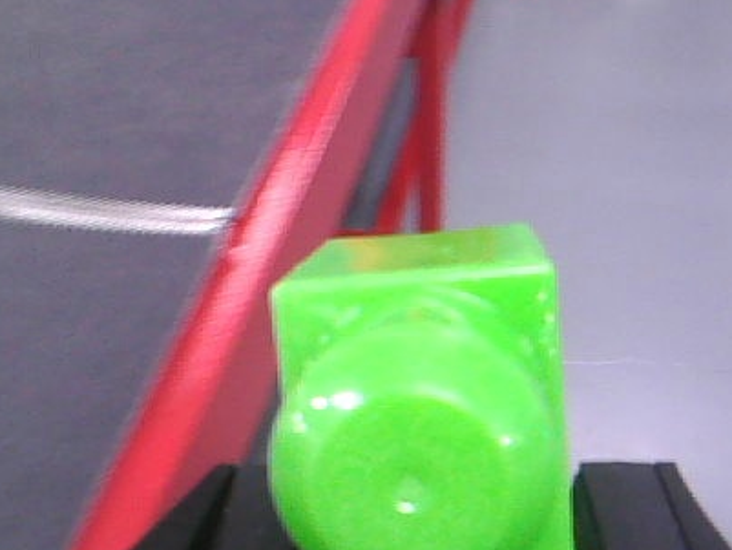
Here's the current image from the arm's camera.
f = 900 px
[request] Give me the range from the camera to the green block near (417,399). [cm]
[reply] ~8.9 centimetres.
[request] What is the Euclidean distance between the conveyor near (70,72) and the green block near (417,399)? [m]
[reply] ~0.791 metres.
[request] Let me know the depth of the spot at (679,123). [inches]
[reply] ~78.3 inches.
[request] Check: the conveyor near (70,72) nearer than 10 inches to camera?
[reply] No.
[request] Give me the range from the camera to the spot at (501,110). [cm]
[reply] ~205.5 centimetres.
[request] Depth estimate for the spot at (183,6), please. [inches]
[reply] ~34.3 inches.
